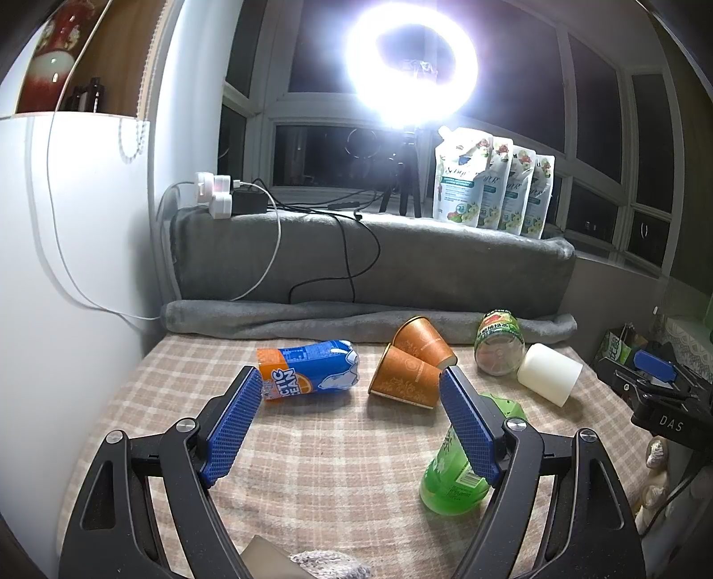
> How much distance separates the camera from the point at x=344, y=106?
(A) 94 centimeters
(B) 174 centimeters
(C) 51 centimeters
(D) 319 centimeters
A
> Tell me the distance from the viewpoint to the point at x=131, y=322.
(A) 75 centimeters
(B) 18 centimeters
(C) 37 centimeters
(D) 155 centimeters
C
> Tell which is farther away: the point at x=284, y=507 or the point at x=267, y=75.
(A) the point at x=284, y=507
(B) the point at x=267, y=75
B
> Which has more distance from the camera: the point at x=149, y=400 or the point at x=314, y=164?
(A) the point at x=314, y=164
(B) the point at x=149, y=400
A
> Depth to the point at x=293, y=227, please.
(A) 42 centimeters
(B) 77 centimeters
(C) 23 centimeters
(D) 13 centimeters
A
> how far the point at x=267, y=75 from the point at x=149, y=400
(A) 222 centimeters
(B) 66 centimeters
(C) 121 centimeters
C
